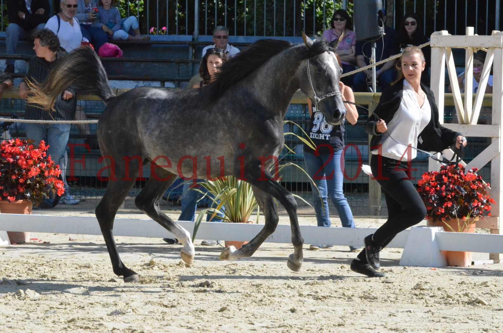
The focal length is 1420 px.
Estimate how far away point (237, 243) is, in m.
13.133
